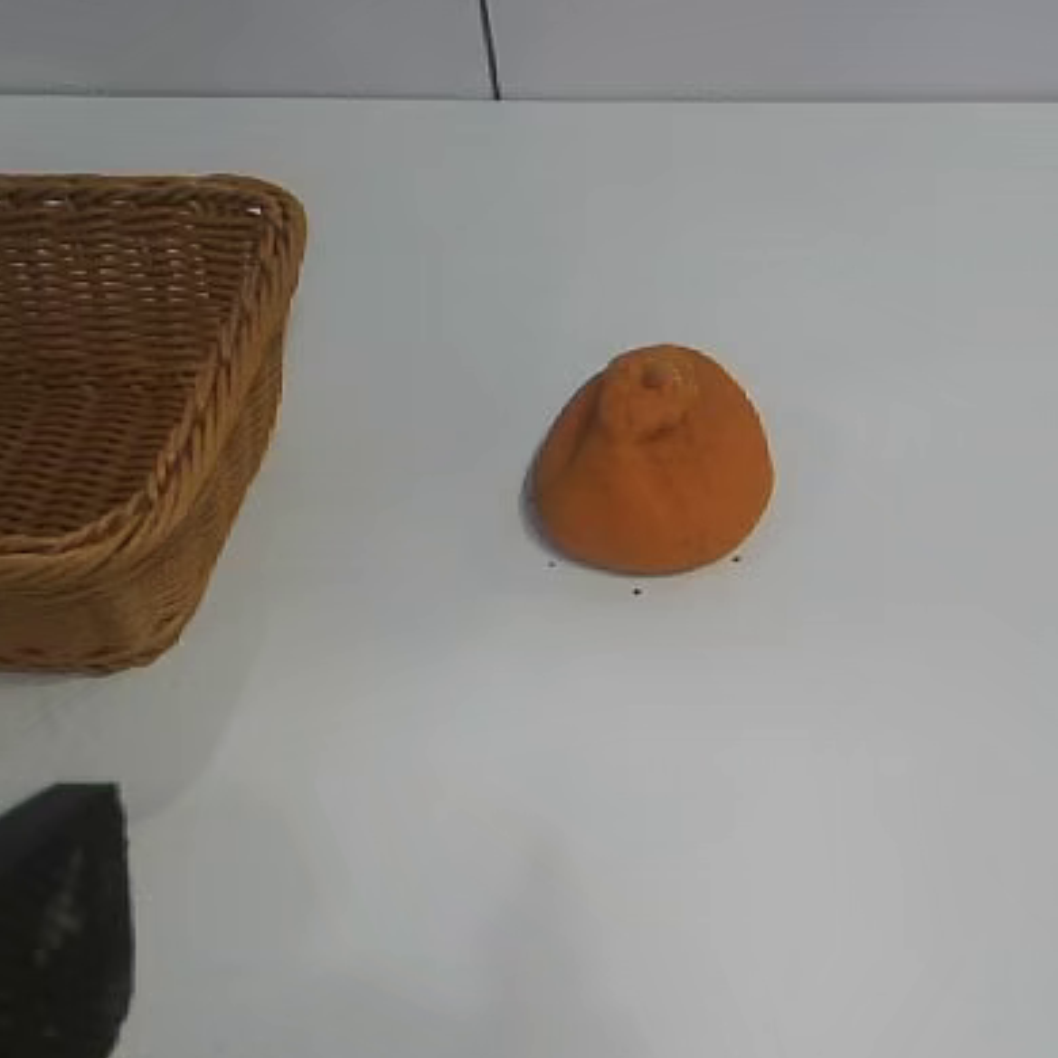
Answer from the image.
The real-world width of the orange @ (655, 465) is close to 0.08 metres.
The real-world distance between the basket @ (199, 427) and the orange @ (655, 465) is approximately 0.14 metres.
